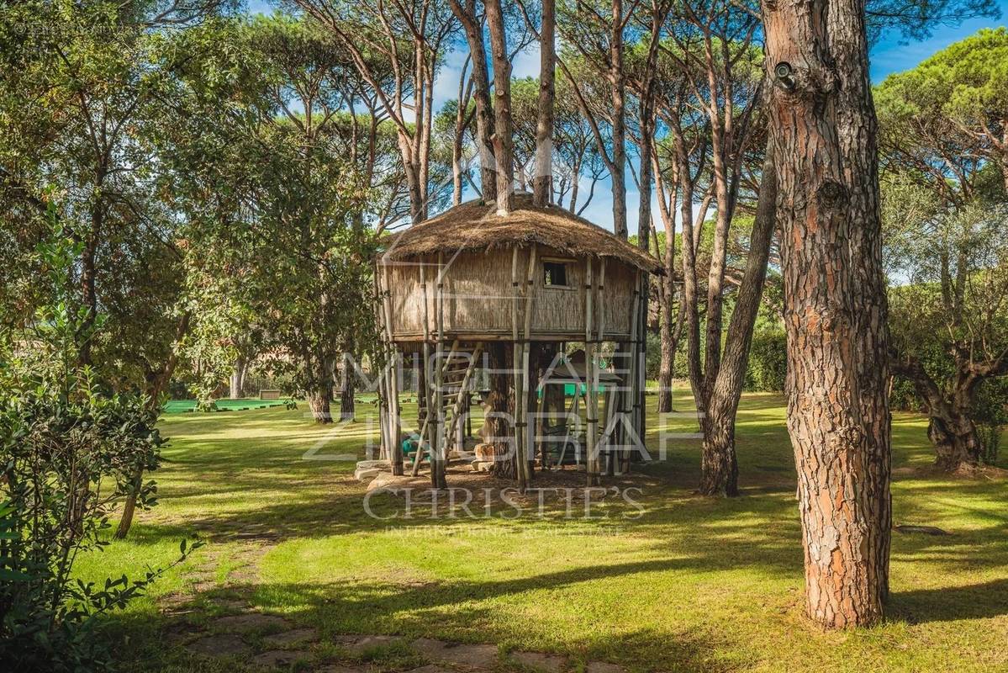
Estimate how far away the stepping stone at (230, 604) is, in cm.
789.5
